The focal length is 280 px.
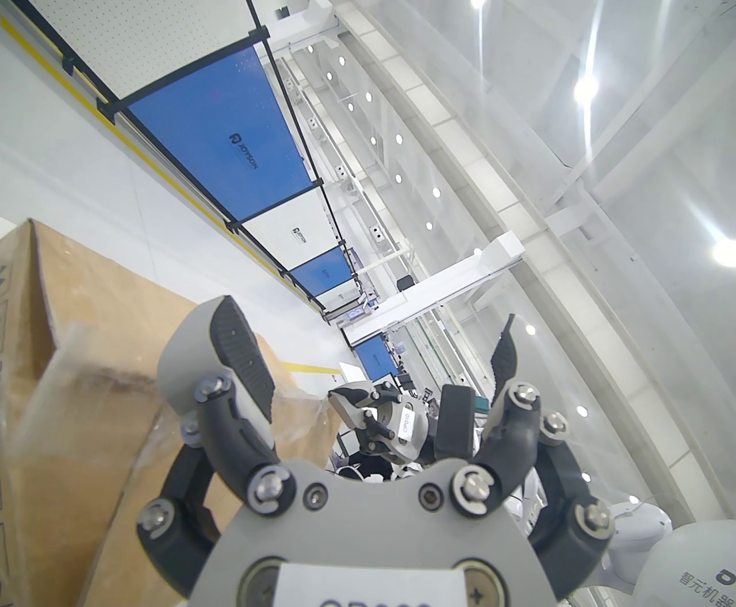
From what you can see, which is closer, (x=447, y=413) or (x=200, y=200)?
(x=447, y=413)

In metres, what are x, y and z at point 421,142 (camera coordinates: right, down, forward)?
(1.524, -5.372, 9.086)

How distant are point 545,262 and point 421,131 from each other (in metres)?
5.799

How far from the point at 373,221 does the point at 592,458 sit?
1001.8 cm

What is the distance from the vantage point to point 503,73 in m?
6.950

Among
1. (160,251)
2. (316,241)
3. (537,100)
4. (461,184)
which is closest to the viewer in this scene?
(160,251)

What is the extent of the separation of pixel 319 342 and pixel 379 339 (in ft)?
11.427

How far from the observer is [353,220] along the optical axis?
967.6cm

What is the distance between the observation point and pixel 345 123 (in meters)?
10.414

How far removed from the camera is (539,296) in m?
8.082

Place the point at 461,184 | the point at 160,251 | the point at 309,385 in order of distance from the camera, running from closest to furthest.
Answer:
the point at 160,251
the point at 309,385
the point at 461,184

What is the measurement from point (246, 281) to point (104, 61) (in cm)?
179.3

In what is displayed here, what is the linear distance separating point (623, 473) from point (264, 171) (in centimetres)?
1064.6

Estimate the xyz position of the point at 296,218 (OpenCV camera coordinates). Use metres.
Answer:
(-0.945, -1.024, 3.279)

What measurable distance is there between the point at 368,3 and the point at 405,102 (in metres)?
3.762

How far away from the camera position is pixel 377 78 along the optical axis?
927.3 centimetres

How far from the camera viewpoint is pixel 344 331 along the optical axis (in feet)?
25.438

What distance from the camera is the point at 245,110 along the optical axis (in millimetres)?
2004

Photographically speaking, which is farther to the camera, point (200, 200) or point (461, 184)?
point (461, 184)

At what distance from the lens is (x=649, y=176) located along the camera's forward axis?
5.468 m

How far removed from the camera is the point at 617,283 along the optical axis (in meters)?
7.066

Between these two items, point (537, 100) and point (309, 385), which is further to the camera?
point (537, 100)

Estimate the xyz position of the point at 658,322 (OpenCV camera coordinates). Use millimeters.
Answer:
(6959, 474, 6349)
